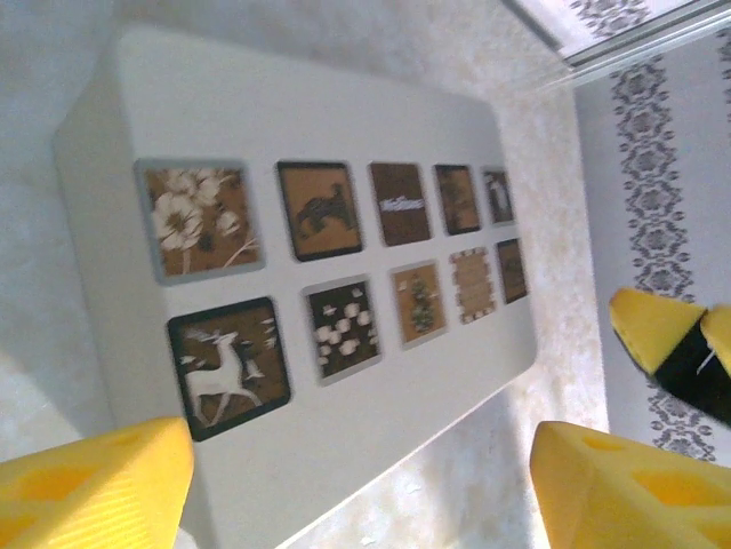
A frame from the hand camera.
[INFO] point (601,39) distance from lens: 68 centimetres.
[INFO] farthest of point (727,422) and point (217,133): Point (727,422).
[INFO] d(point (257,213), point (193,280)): 3 centimetres.
